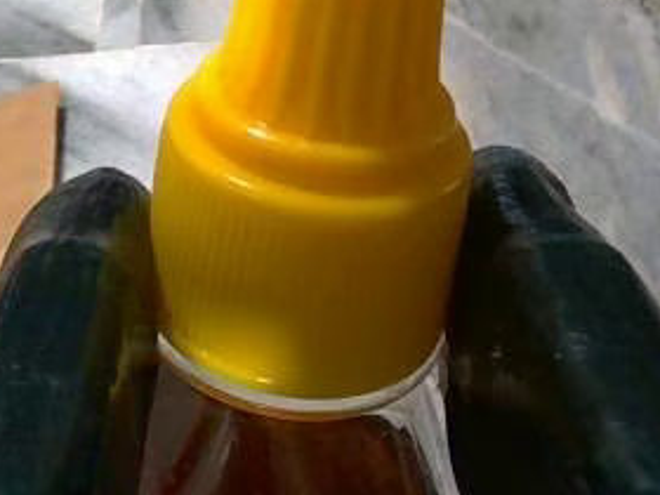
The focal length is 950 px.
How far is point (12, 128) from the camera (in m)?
1.035
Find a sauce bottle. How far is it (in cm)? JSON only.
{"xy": [312, 152], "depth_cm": 6.9}
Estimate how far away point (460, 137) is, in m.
0.076
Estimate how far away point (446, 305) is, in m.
0.084
